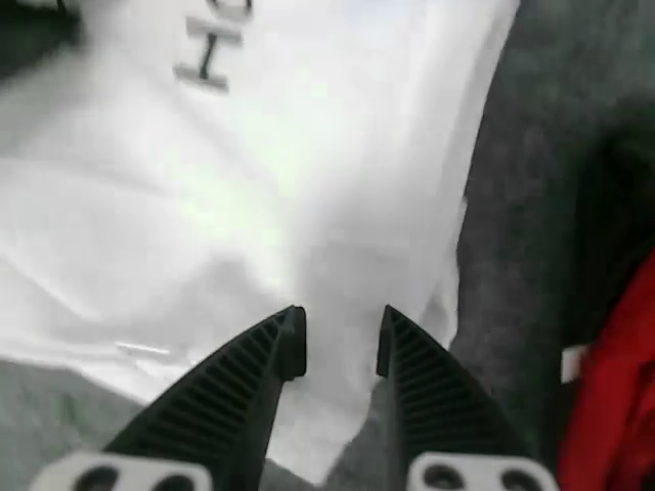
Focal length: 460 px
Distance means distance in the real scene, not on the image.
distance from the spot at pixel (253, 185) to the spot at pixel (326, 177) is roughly 1 inch
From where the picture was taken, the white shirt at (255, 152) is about 6 inches away.
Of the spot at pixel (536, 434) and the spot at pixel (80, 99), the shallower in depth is the spot at pixel (80, 99).
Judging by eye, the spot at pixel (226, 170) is 6 inches from the camera.
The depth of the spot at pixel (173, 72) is 6 inches.
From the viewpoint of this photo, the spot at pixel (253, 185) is 6 inches away.
